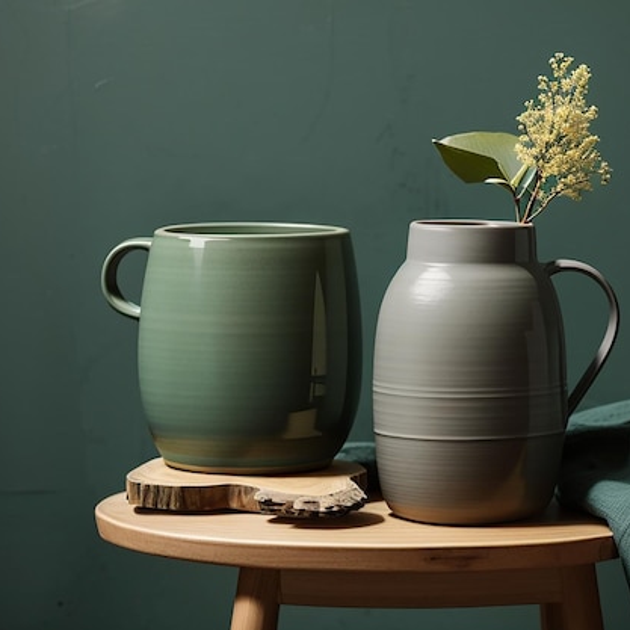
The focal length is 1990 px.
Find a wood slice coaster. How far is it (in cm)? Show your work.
Pixel: (250, 491)
Endpoints: (126, 488), (364, 494)
Apparent size = √((364 - 126)² + (494 - 488)²) = 238 px
True size ≈ 14.8 cm
Depth = focal length × true size / apparent size = 1990 × 14.8 / 238 = 123.7 cm
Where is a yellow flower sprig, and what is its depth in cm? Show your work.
Pixel: (537, 145)
Endpoints: (467, 182), (596, 108)
Apparent size = √((596 - 467)² + (182 - 108)²) = 149 px
True size ≈ 9.5 cm
Depth = focal length × true size / apparent size = 1990 × 9.5 / 149 = 126.9 cm
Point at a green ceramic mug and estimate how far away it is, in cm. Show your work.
Pixel: (247, 343)
Endpoints: (207, 225), (286, 470)
Apparent size = √((286 - 207)² + (470 - 225)²) = 257 px
True size ≈ 16.3 cm
Depth = focal length × true size / apparent size = 1990 × 16.3 / 257 = 126.2 cm
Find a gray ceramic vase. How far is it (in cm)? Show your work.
Pixel: (473, 375)
Endpoints: (461, 523), (488, 221)
Apparent size = √((488 - 461)² + (523 - 221)²) = 303 px
True size ≈ 18.4 cm
Depth = focal length × true size / apparent size = 1990 × 18.4 / 303 = 120.8 cm
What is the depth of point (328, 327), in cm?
127.0
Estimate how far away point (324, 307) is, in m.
1.268
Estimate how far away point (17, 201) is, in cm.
154.6
